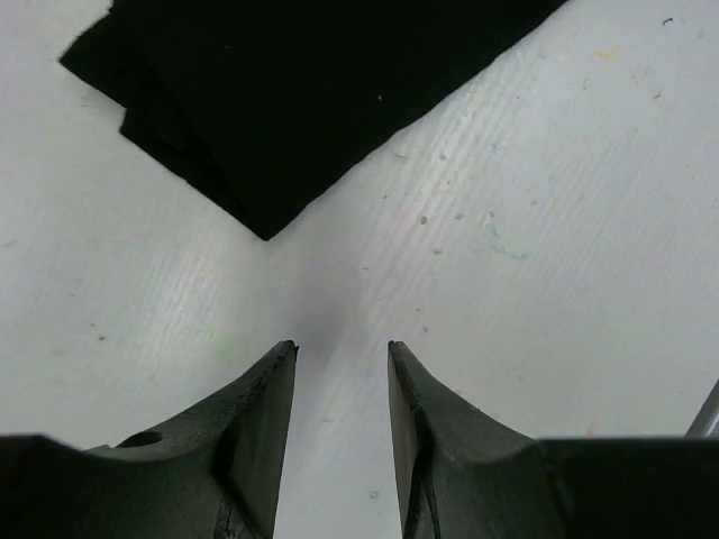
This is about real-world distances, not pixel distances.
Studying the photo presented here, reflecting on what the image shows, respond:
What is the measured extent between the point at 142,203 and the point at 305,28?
92 millimetres

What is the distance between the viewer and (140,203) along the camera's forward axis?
0.17 m

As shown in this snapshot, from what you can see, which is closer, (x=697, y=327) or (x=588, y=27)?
(x=588, y=27)

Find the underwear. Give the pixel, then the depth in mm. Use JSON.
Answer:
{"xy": [305, 101], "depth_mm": 166}

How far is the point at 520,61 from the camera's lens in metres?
0.18

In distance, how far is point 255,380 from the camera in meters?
0.10

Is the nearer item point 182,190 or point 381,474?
point 182,190

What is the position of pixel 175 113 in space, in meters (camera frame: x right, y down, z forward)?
(-0.071, -0.059, 0.161)

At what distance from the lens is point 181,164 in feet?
0.55

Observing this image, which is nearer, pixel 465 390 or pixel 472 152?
pixel 472 152

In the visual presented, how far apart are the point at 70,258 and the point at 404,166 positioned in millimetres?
140

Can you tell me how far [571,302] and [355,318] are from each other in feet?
0.34

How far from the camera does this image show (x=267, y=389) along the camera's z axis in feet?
0.33

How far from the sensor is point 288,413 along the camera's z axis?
0.13 m

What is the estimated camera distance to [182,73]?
0.518 ft

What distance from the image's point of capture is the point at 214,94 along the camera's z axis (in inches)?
6.32

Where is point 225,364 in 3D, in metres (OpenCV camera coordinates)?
(-0.062, 0.040, 0.190)

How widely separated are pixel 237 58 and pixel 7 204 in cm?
10.4
